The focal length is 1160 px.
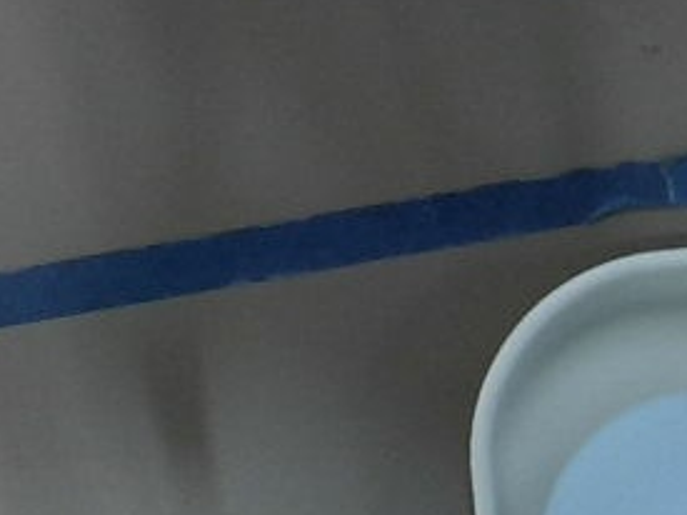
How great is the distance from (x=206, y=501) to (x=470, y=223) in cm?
6.9

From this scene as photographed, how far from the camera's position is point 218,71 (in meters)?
0.203

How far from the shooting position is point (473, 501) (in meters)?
0.202

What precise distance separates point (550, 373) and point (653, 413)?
0.78 inches

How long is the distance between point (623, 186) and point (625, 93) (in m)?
0.016

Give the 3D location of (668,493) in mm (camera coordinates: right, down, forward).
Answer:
(54, 39, 189)

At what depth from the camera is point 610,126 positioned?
7.99 inches

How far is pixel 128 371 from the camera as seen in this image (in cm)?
20.7

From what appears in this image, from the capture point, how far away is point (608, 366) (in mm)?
203

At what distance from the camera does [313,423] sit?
20.7 cm

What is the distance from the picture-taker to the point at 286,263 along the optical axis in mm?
205

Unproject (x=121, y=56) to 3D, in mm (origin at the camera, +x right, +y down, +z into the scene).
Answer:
(-38, -35, 203)

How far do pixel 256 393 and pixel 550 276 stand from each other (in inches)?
2.23

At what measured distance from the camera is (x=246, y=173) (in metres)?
0.204

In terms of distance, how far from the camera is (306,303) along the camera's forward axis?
20.6cm

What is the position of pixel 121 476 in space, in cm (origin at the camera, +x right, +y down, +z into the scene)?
(-4.0, 3.9, 20.8)

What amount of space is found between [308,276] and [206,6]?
1.96 inches

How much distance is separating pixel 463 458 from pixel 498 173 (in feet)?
0.169
